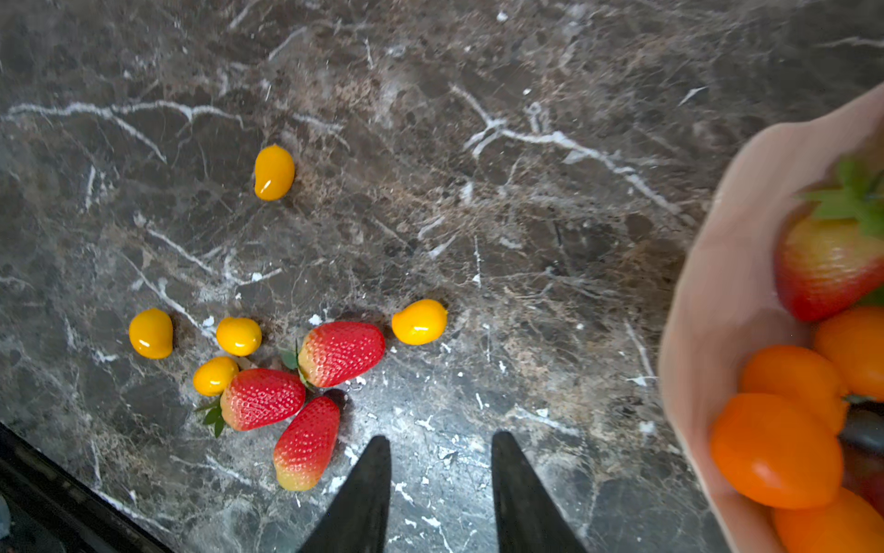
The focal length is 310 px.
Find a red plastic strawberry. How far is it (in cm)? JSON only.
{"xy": [808, 273], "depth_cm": 14.9}
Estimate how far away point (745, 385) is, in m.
0.161
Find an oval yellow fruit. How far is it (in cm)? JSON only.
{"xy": [419, 323], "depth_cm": 20.5}
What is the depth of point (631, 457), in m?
0.193
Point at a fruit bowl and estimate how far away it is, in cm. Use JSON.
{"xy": [729, 317], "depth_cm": 16.7}
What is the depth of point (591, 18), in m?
0.212
